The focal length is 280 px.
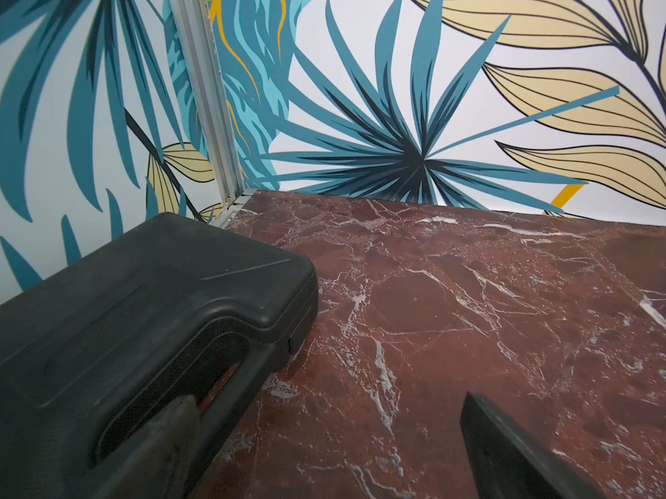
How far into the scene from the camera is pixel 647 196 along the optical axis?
0.391m

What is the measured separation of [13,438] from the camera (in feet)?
0.426

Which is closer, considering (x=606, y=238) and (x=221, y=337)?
(x=221, y=337)

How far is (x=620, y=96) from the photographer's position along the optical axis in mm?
338

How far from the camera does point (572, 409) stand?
0.667ft

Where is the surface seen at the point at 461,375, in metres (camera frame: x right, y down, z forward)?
(0.101, 0.093, 0.222)

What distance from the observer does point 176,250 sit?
0.238m

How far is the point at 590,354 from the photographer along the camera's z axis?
0.773ft

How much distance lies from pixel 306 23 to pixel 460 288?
0.359 meters

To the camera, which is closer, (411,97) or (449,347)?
(449,347)

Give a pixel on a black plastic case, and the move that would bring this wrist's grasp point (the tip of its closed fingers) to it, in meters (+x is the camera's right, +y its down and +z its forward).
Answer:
(103, 323), offset (-0.149, -0.005, 0.085)

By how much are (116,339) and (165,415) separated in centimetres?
12.1

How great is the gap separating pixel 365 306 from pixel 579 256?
264mm

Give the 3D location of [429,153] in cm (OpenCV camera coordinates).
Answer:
(14.1, -13.3, 41.4)

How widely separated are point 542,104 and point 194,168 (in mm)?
486

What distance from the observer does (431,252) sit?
33.7 centimetres

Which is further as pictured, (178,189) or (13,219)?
(178,189)

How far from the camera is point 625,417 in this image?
199mm
